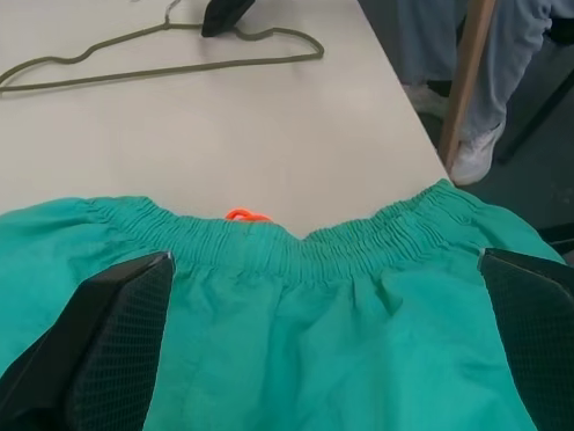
Q: Find the distance between the surface at (376, 141) and the camera. In mm, please. Answer in JSON.
A: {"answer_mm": 307}
Q: Roughly how far is the surface at (95, 362) from the surface at (156, 37) in the actual scene? In mm, please. Answer in JSON.
A: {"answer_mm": 422}
Q: Compare the surface at (244, 77) with the surface at (156, 37): which one is closer to the camera? Answer in JSON.
A: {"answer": "surface at (244, 77)"}
Q: Pick the farther one: the surface at (95, 362) or the surface at (354, 213). Answer in JSON.
A: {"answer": "surface at (354, 213)"}
Q: What's the camera depth reading for the surface at (127, 57)? In mm, please. Answer in JSON.
A: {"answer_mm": 413}
